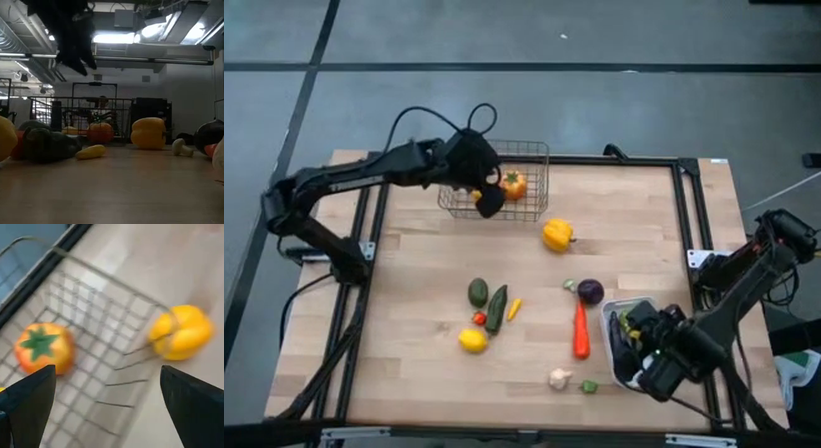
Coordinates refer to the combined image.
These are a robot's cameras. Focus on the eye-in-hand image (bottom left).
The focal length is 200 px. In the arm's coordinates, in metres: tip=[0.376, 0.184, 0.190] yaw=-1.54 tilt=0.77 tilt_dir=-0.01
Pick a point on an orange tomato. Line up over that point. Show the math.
Orange tomato: at (43, 347)
Where the gripper would land: (95, 407)
Offset right in the picture ≈ -0.068 m
Offset up in the picture ≈ 0.067 m
Picture right, in the arm's axes = (cos(yaw), sin(yaw)) = (cos(-1.54), sin(-1.54)) = (0.031, -1.000)
Picture up, in the arm's axes = (-sin(yaw), cos(yaw)) = (1.000, 0.031)
Move = offset right × picture right + offset up × picture up = -0.068 × (0.031, -1.000) + 0.067 × (1.000, 0.031) = (0.065, 0.070) m
Target = tip + move = (0.376, 0.184) + (0.065, 0.070) = (0.441, 0.254) m
Distance to move = √(0.065² + 0.070²) = 0.096 m
Lined up before the move (within 0.02 m)? 0.096 ≥ 0.02, so no
